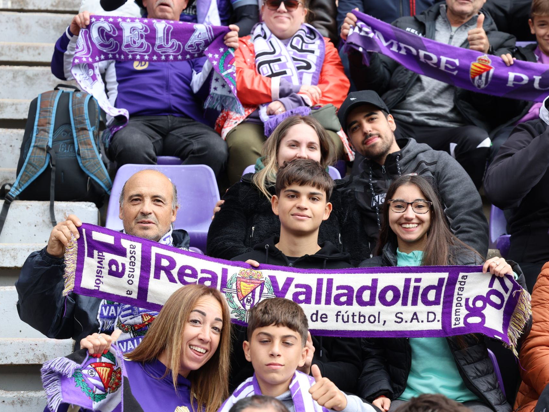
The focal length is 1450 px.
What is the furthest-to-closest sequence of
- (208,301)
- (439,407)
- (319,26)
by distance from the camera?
(319,26)
(208,301)
(439,407)

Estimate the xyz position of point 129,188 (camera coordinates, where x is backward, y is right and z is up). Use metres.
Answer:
(-6.93, -0.70, 0.08)

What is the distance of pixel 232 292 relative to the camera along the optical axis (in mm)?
6384

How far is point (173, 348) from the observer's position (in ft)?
17.9

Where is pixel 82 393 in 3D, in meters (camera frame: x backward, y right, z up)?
(-5.05, -0.67, -0.66)

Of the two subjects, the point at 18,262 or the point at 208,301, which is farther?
the point at 18,262

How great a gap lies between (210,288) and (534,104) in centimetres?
488

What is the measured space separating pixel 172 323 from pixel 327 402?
0.80 meters

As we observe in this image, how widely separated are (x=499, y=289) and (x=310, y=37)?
199 inches

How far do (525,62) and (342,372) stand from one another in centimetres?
456

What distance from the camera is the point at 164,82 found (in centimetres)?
1037

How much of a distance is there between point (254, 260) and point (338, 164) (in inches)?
139

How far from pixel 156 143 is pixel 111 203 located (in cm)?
107

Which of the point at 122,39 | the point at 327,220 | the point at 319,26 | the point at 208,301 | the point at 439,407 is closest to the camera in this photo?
the point at 439,407

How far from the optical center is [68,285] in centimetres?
610

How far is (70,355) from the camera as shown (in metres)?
5.13

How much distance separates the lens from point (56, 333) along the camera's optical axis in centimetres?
637

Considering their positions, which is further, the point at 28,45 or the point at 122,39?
the point at 28,45

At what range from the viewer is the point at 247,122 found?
10.0m

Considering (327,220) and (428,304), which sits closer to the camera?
(428,304)

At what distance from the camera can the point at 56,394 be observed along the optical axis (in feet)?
16.5

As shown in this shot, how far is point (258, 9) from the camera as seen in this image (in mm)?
11790

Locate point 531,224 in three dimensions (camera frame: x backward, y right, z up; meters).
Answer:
(-7.51, 1.34, -0.10)
